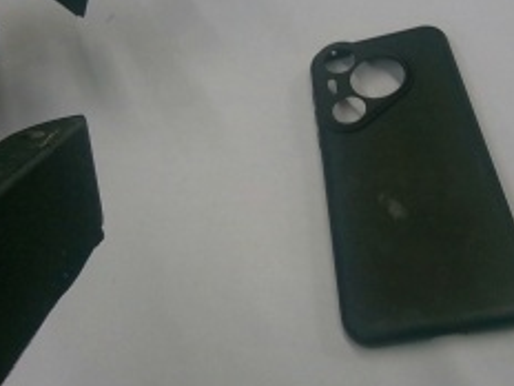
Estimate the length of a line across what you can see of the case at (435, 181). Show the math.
Actual size ≈ 7.6 cm
Edges: (327, 198), (495, 172)
Size in the image = √((495 - 327)² + (198 - 172)²) = 170 px
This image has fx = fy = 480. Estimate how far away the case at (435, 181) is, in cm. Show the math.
Depth = focal length · actual size / size in the image = 480 · 7.6 / 170 = 21.5 cm
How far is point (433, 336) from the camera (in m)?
0.188
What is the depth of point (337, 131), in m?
0.243
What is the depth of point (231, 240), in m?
0.236
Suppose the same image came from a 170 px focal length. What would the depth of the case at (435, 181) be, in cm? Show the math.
Depth = focal length · actual size / size in the image = 170 · 7.6 / 170 = 7.6 cm
